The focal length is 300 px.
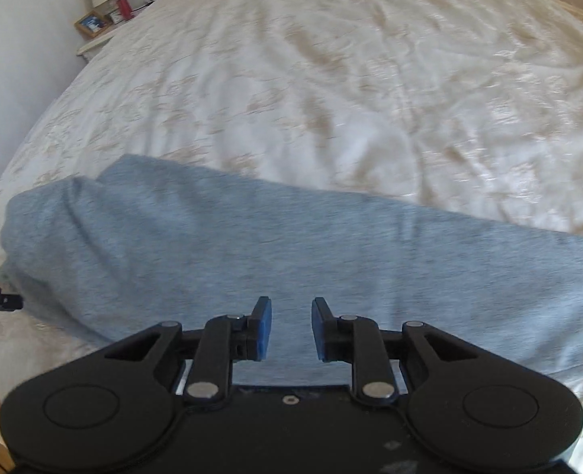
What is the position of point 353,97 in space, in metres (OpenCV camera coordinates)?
(0.077, -0.173, 0.338)

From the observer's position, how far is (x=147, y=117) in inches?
15.56

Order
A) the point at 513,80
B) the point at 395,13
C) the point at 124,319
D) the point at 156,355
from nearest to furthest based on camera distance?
the point at 156,355, the point at 124,319, the point at 513,80, the point at 395,13

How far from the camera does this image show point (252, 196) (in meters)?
0.29

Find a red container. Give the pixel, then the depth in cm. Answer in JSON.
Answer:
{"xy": [124, 7], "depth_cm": 107.9}

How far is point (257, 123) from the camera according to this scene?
33.9cm

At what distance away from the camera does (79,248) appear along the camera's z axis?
29.3 centimetres

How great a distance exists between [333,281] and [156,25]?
0.94m

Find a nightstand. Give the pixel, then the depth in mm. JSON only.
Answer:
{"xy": [95, 45], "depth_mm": 1172}

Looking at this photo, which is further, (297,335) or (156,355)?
(297,335)

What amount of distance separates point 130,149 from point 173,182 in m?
0.12

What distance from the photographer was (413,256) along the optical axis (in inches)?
9.43

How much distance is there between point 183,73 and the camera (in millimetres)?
459

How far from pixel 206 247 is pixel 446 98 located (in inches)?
13.59

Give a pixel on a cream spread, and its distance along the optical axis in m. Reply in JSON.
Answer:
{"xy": [345, 87], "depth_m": 0.352}

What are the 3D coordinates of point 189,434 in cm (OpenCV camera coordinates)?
(-1.9, 3.6, 4.4)

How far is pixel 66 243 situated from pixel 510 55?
0.77 meters

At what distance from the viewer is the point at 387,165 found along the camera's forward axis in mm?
291

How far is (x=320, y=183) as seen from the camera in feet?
0.96

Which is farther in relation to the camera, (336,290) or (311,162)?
(311,162)
